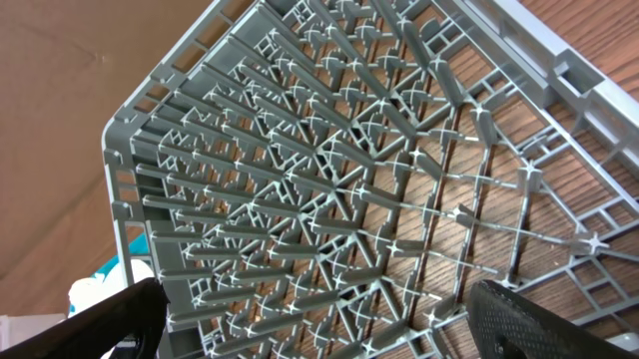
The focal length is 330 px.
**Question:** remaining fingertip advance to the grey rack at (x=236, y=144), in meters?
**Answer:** About 0.369 m

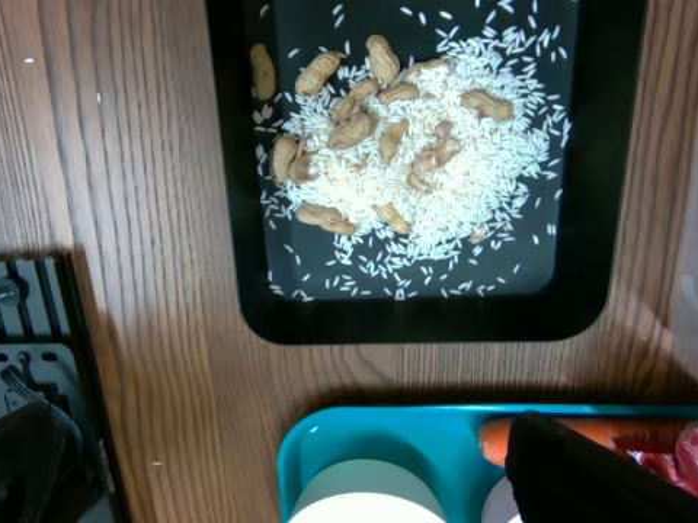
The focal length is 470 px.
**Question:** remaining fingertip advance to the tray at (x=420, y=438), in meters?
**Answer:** About 0.159 m

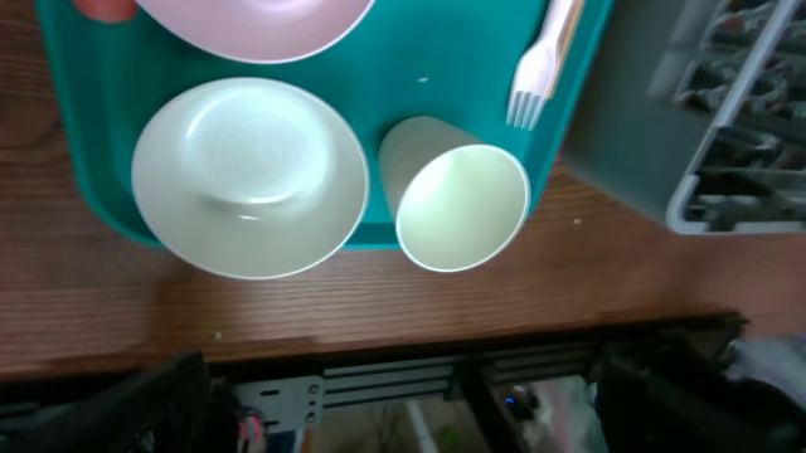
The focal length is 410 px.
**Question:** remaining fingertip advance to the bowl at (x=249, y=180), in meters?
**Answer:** About 0.176 m

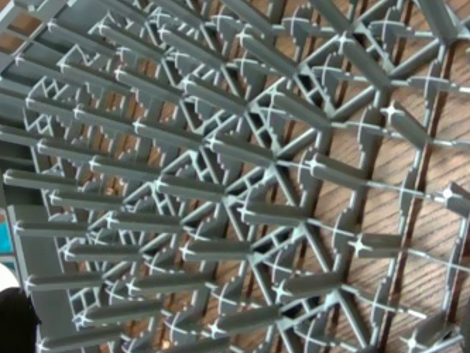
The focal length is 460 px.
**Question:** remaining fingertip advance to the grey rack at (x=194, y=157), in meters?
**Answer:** About 0.291 m

